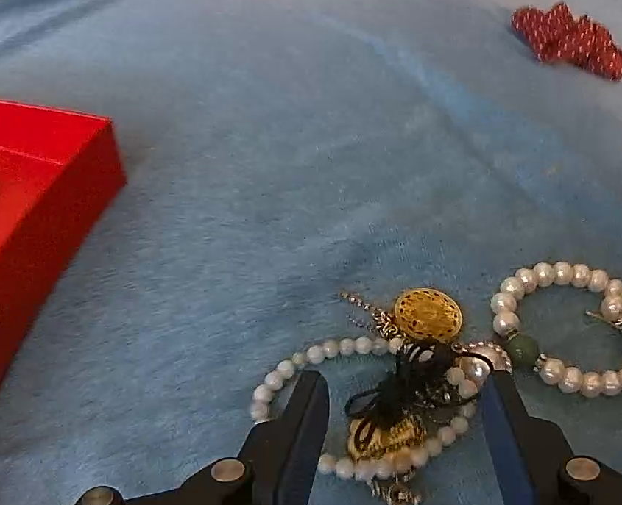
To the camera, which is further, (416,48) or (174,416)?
(416,48)

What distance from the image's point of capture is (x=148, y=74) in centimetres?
26.3

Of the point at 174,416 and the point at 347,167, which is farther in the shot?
the point at 347,167

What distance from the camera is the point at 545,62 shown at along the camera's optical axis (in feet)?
0.951

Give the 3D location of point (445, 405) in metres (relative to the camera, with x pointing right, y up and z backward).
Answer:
(0.041, -0.049, -0.133)

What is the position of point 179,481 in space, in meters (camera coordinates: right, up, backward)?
(-0.043, -0.069, -0.123)

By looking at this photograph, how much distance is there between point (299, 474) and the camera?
8.4 cm

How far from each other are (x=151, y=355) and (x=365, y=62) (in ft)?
0.710

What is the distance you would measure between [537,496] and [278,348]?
10.3cm

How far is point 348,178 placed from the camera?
20.2 cm

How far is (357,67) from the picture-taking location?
26.6 cm

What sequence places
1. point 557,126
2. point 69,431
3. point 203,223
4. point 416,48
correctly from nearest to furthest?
point 69,431, point 203,223, point 557,126, point 416,48

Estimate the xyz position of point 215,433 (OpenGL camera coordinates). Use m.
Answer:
(-0.032, -0.056, -0.133)

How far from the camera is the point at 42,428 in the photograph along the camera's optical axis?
131 mm

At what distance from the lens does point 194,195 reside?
0.196m

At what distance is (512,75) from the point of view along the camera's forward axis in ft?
0.892

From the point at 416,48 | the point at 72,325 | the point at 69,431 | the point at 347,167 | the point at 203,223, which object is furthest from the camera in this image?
the point at 416,48

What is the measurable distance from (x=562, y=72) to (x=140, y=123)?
0.291 m

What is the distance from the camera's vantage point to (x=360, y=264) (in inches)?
6.79

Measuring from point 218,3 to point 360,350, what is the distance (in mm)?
322

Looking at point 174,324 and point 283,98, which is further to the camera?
point 283,98

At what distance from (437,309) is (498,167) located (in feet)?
0.320

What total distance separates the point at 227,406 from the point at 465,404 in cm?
7.7
